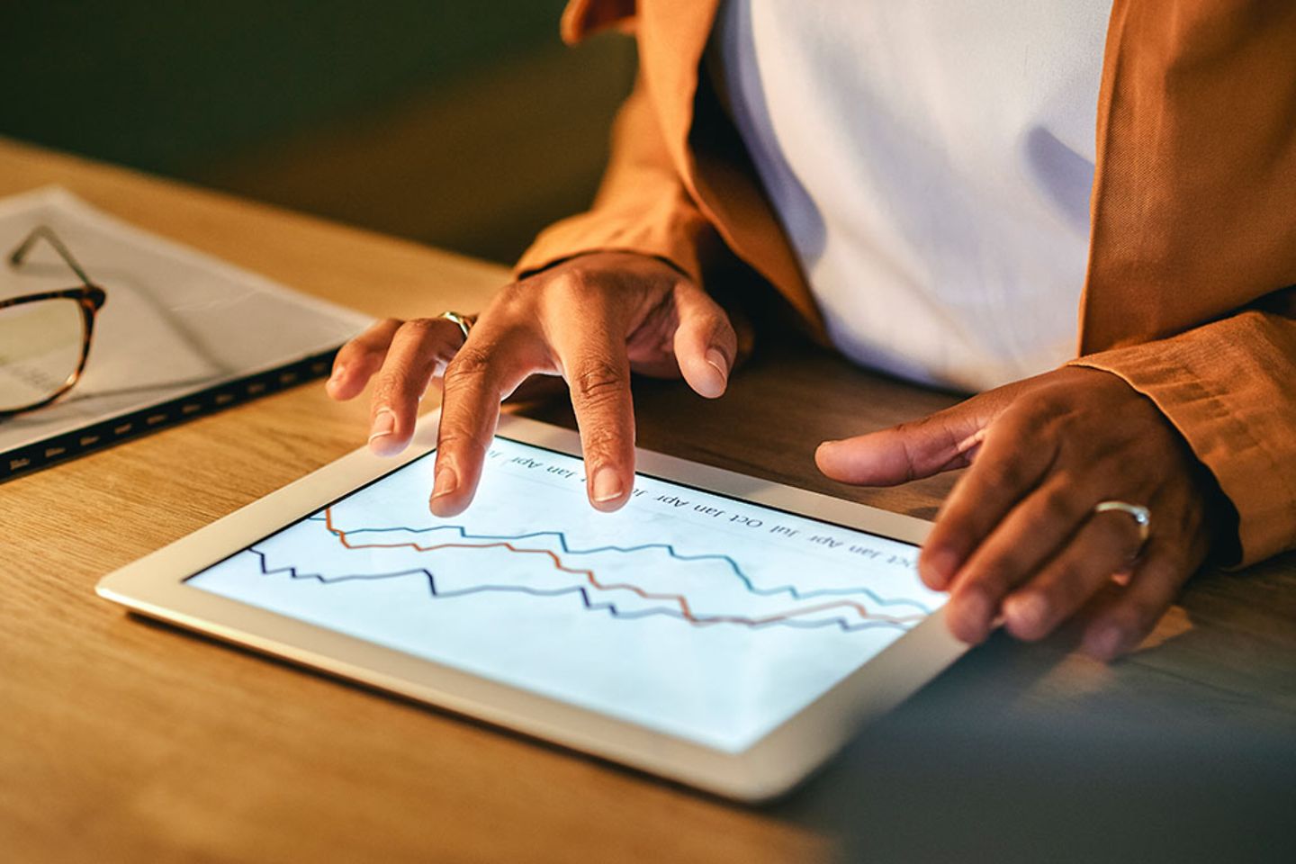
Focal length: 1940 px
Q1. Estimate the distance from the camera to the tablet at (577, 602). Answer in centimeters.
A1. 64.9 cm

